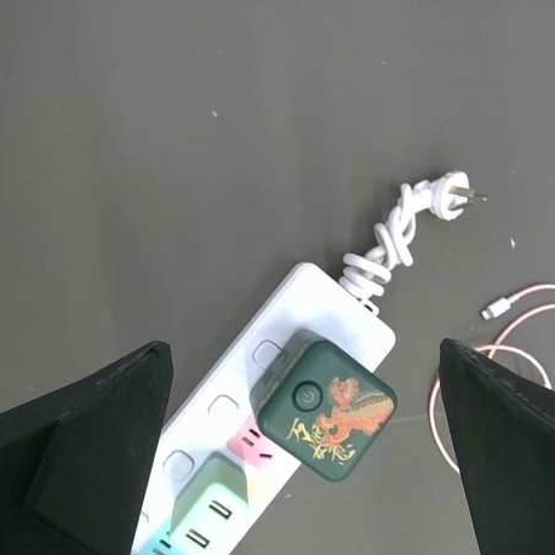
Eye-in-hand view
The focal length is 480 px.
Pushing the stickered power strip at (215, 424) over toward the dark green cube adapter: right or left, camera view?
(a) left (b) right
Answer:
(b)
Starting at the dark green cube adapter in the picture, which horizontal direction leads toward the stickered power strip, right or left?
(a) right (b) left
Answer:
(b)
